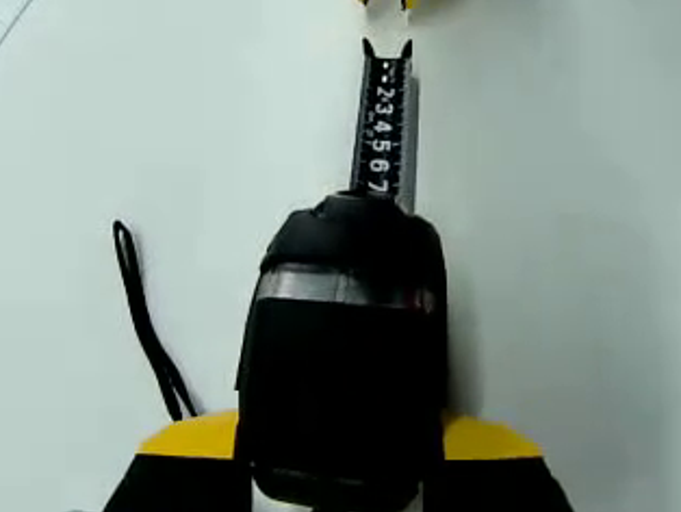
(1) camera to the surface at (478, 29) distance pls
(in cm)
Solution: 23.8 centimetres
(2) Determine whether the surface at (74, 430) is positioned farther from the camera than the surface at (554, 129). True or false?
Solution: false
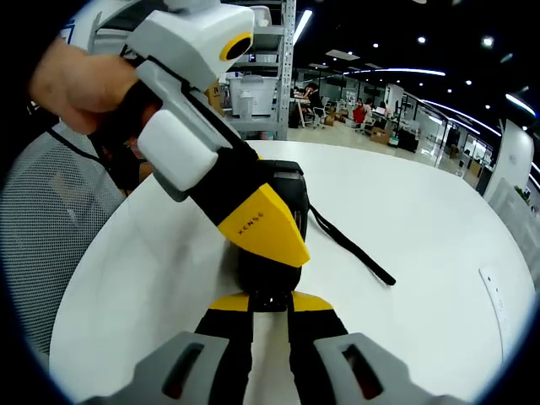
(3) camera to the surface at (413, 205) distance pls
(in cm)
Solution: 26.0 centimetres
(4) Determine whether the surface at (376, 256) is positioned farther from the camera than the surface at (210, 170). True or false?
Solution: true
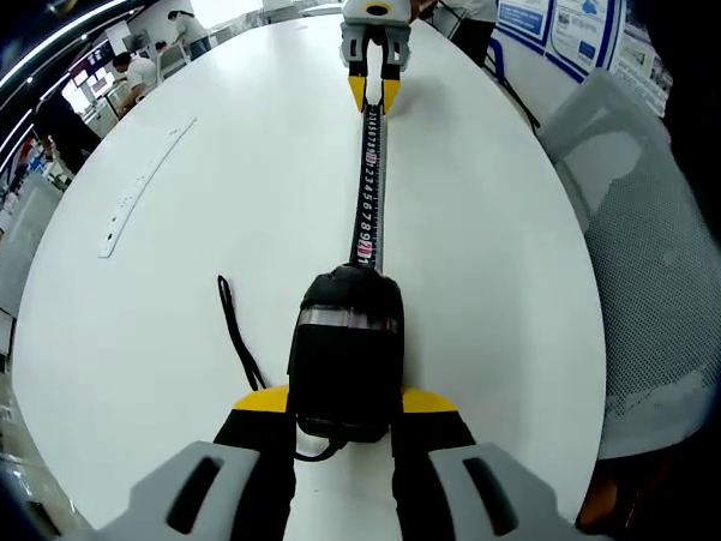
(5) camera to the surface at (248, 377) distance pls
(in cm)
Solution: 16.3 centimetres
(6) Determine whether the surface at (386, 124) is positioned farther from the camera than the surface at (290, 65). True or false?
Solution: false
